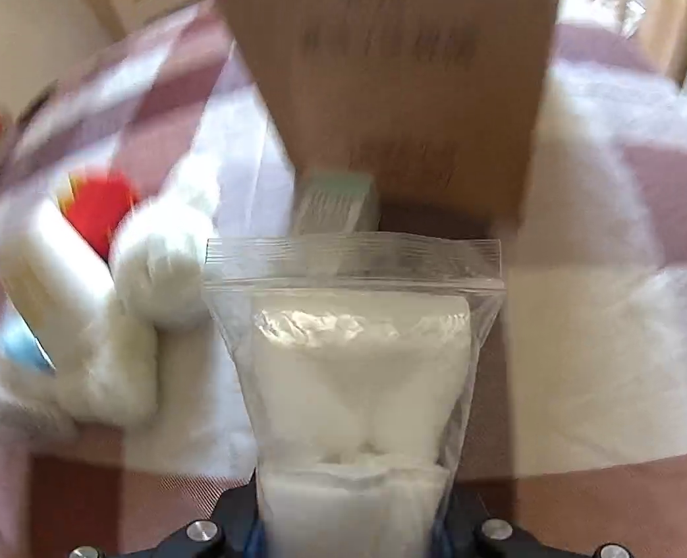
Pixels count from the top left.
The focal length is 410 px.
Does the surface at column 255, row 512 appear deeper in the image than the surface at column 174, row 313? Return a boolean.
False

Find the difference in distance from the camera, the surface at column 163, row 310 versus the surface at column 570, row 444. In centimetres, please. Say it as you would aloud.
Six centimetres.

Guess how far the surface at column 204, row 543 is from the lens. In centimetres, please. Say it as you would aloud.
Six centimetres.

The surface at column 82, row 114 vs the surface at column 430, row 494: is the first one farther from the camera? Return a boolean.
True

